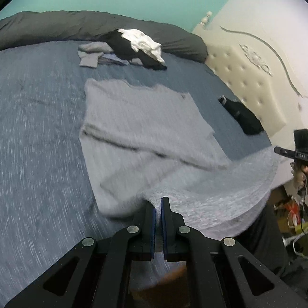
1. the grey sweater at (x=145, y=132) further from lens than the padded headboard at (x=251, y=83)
No.
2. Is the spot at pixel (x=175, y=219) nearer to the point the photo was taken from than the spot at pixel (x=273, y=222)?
Yes.
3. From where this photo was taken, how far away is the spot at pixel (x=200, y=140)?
500 mm.
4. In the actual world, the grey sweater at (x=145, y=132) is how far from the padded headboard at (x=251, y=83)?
1011 mm.
